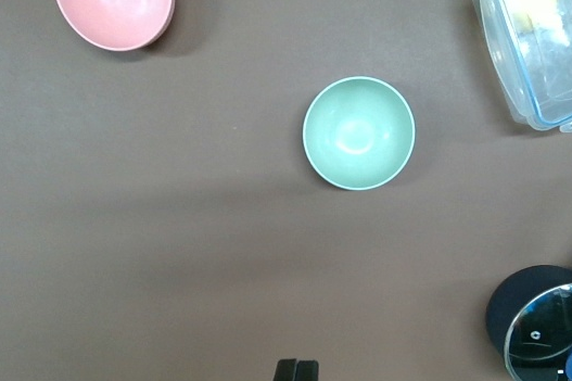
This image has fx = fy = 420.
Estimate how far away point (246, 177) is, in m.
0.57
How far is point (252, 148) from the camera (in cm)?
56.5
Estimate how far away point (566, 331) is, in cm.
54.3
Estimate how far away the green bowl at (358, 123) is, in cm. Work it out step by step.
Real size ≈ 13.5 cm
Edges: (358, 77), (358, 189)
Size in pixels = 189 - 77 = 112 px
Depth = focal length · real size / size in pixels = 420 · 13.5 / 112 = 50.6 cm
